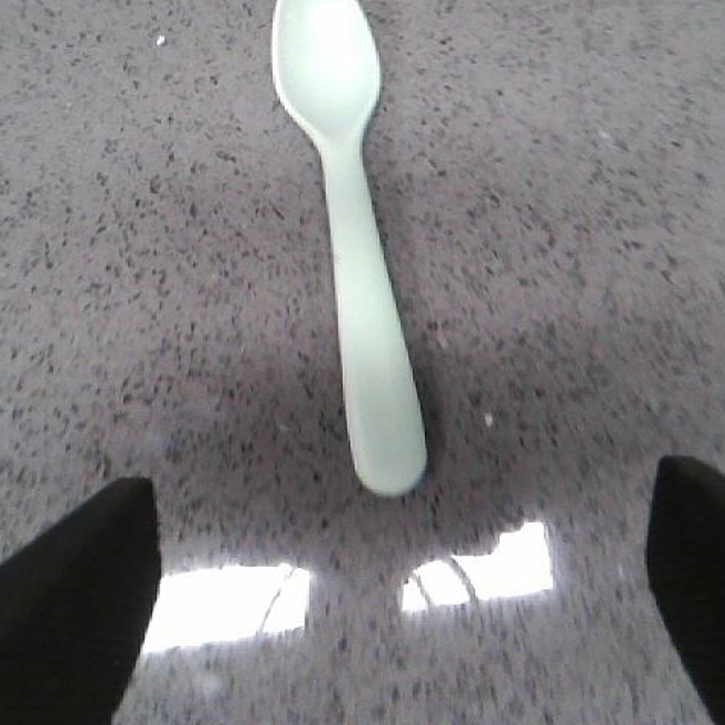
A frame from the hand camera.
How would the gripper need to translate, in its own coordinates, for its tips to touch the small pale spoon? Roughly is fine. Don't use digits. Left: twenty-two millimetres, up: sixty-six millimetres, forward: one hundred fifty-one millimetres.
